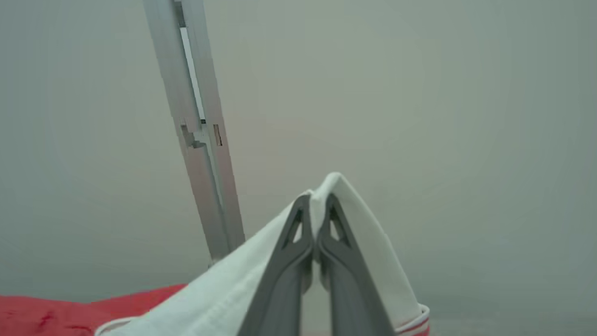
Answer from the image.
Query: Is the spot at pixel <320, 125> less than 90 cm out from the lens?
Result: yes
